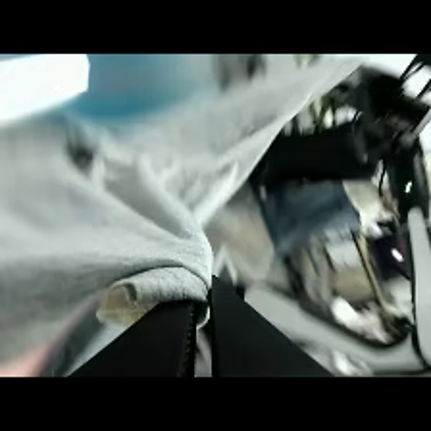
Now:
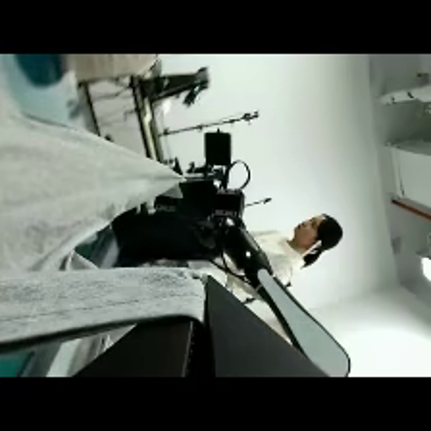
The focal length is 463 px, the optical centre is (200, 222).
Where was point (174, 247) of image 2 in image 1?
[322, 170]
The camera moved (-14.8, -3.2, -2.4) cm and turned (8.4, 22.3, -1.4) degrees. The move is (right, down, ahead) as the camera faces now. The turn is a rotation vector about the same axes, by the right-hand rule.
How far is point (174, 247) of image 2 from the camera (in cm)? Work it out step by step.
In image 1: (322, 170)
Lens distortion: small
Without the rotation = (322, 170) rotated by (-8.4, -22.3, 1.4) degrees = (139, 240)
Disparity in x = 139 − 174 = -35 px
Pixels from centre = 139 − 200 = -61 px
Depth = (focal length × move right − pixels from centre × move ahead) ÷ disparity = (463 × (-14.8) − (-61) × (-2.4)) ÷ (-35) = (-6852.4 − 146.4) ÷ (-35) = -6998.8 ÷ (-35) = 200.0 cm
